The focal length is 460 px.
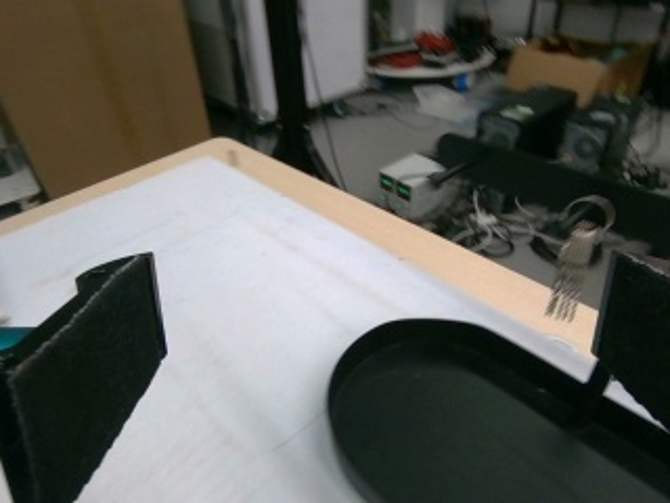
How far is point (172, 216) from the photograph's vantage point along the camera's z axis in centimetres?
57.3

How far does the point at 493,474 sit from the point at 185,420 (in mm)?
220

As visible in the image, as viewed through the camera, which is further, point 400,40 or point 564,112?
point 400,40

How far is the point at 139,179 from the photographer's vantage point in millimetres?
699

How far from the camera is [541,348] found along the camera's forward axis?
375mm

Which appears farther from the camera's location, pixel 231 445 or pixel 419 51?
pixel 419 51

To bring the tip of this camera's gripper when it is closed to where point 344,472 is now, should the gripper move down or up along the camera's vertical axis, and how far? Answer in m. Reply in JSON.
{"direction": "down", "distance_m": 0.138}

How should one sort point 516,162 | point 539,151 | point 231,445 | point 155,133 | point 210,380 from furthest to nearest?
1. point 155,133
2. point 539,151
3. point 210,380
4. point 231,445
5. point 516,162

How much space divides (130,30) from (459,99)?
1.85 meters

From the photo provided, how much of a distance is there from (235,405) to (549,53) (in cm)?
260.5

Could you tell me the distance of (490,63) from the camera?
303.9cm

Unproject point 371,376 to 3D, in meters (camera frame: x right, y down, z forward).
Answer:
(0.029, 0.099, 0.361)

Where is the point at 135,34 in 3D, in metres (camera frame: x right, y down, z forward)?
(-0.791, -0.859, 1.778)

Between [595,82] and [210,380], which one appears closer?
[210,380]

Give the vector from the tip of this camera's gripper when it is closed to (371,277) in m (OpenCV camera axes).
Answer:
(0.029, 0.020, 0.342)

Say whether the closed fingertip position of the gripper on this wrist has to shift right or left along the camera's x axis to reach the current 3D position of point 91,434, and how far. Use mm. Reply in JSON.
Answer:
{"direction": "left", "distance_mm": 43}

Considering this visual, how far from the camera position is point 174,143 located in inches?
82.83

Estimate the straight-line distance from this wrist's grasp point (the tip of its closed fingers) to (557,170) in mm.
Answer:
159

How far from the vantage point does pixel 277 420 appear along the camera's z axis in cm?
33.4

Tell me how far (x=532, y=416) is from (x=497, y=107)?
1482 mm

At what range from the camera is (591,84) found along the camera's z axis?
214.5cm

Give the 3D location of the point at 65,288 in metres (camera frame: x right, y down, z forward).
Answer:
(-0.284, 0.039, 0.474)

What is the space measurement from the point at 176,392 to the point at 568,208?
307 mm

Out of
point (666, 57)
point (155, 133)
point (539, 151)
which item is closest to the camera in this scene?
point (539, 151)

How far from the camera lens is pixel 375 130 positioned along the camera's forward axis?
2.59 metres

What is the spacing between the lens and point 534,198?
0.24 m

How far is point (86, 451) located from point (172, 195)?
23.20 inches
